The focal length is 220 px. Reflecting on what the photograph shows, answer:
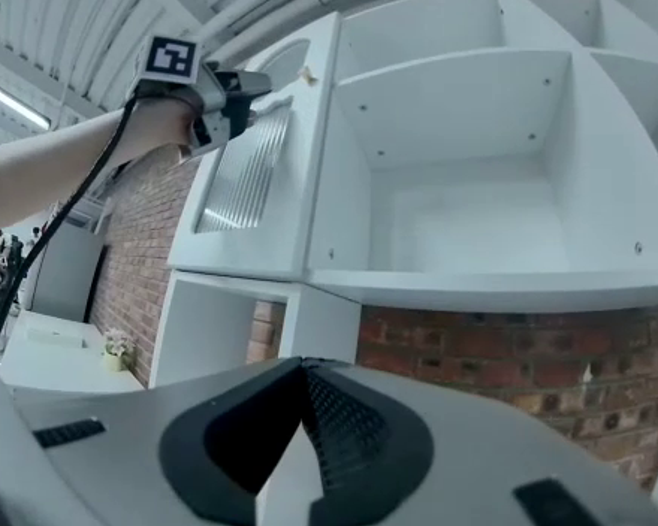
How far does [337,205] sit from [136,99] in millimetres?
297

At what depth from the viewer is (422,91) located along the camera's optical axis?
29.9 centimetres

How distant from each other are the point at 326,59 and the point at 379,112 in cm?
13.7

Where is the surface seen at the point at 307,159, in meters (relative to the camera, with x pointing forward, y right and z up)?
(0.259, -0.025, 0.128)

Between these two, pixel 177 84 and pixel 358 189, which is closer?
pixel 177 84

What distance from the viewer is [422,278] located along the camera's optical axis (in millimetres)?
199

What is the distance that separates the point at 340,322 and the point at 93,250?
2359 millimetres

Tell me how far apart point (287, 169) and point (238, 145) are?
0.600 feet

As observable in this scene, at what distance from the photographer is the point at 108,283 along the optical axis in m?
1.31

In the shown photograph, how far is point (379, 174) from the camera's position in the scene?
0.51m

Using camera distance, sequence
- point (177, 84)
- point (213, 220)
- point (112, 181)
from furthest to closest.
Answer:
point (112, 181)
point (213, 220)
point (177, 84)

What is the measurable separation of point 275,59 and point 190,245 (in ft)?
1.81

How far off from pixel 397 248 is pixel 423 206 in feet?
0.35

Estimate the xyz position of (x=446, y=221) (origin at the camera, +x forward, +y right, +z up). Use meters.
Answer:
(0.428, 0.237, 0.080)

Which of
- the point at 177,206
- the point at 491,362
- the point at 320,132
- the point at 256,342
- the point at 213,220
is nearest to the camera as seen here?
the point at 320,132

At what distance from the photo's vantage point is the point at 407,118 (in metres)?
0.36

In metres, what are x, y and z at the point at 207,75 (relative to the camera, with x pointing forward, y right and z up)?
(0.189, -0.138, 0.220)

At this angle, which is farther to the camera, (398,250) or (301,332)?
(398,250)

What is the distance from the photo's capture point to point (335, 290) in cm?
27.2

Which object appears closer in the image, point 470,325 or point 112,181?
point 470,325

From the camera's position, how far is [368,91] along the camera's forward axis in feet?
1.03

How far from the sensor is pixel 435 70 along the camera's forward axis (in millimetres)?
258

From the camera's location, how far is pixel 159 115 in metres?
0.19
